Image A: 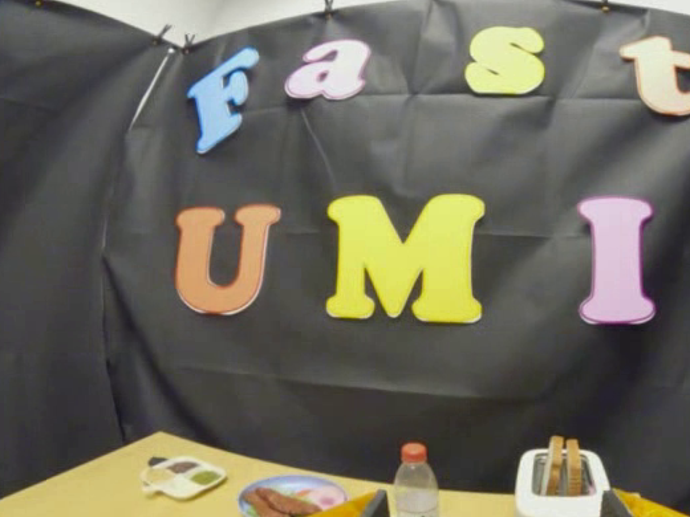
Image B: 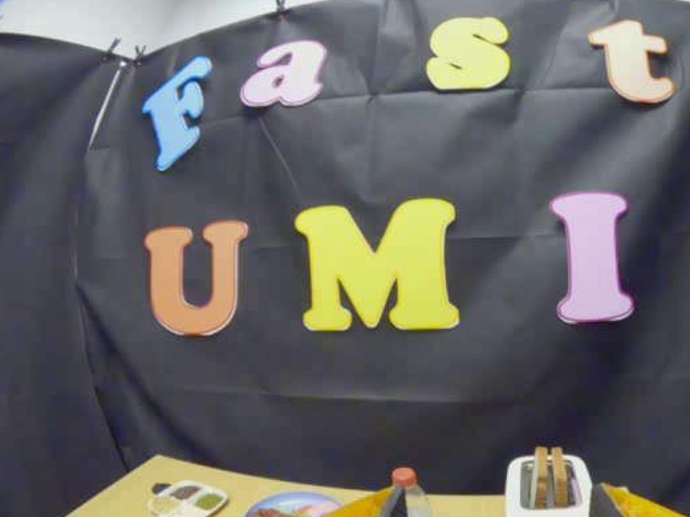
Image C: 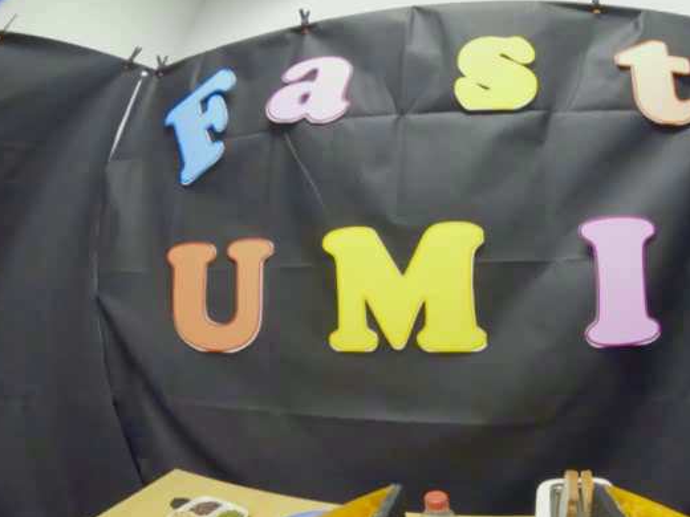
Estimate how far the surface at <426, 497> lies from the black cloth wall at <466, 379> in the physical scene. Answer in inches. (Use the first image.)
15.6 in

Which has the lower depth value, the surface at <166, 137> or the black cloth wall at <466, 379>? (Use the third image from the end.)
The black cloth wall at <466, 379>

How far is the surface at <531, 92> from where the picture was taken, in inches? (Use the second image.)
32.4 in

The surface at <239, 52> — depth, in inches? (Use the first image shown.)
47.4 in

